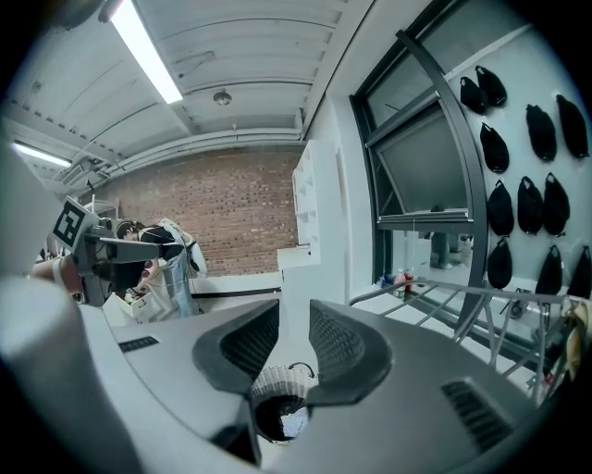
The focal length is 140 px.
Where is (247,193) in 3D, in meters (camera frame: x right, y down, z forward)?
(-0.734, -0.622, 2.161)

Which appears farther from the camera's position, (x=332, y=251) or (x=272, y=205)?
(x=272, y=205)

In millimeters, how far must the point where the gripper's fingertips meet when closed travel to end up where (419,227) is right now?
1151

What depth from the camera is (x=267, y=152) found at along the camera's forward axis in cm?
218.1

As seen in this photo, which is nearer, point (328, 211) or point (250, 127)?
point (328, 211)

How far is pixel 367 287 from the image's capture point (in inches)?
51.38

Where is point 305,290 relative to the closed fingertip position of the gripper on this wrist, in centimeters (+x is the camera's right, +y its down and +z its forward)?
(12.4, 48.4, 110.9)

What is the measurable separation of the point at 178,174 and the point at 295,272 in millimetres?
2511

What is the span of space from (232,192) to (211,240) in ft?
2.82

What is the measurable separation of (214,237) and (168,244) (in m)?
0.91

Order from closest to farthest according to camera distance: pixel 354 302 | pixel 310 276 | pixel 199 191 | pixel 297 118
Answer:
pixel 354 302 → pixel 310 276 → pixel 297 118 → pixel 199 191

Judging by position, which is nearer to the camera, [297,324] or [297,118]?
[297,324]

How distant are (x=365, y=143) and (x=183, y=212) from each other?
9.015ft

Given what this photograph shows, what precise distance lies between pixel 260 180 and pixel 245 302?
194.9cm

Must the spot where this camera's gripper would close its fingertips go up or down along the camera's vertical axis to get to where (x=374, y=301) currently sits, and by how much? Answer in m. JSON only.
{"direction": "down", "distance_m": 0.594}

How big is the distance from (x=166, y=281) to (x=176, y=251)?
1.226 feet

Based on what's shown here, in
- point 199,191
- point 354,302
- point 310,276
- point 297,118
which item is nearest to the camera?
point 354,302

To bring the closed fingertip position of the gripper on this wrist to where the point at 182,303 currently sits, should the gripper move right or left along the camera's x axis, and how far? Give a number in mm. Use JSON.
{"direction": "left", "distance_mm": 1232}

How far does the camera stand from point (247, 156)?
2125 mm

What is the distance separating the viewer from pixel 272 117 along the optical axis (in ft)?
6.16

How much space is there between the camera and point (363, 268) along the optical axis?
1295 millimetres

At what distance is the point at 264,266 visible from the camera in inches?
88.79

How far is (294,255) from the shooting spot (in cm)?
164.3

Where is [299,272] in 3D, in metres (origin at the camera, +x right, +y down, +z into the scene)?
(0.056, 0.362, 1.199)

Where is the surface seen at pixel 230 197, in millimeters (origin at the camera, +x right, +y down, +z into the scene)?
(-1001, -546, 2117)

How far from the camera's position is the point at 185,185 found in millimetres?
1963

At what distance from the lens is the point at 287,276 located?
1.18 m
